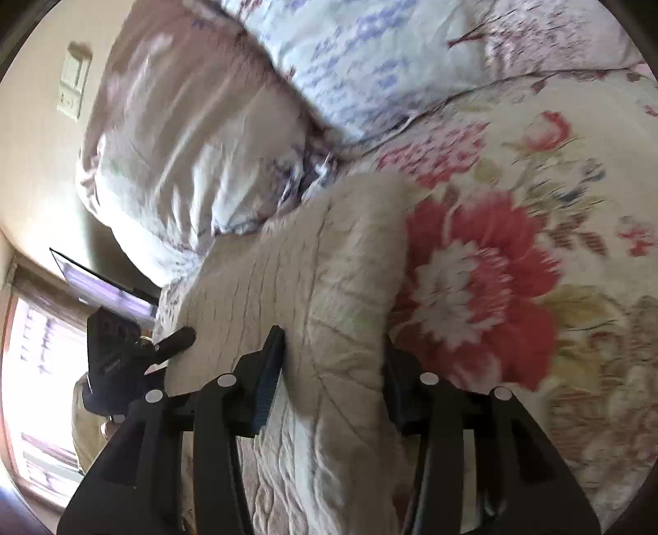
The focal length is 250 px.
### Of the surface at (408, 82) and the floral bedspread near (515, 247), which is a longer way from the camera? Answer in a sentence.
Seen from the camera, of the surface at (408, 82) and the floral bedspread near (515, 247) the further one is the surface at (408, 82).

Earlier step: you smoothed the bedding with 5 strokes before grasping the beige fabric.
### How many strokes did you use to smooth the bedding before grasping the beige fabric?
5 strokes

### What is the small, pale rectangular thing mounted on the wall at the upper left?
It looks like a wall switch or outlet plate.

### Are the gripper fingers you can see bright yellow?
No, they are black.

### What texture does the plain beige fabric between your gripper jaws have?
Quilted, with stitched ridges

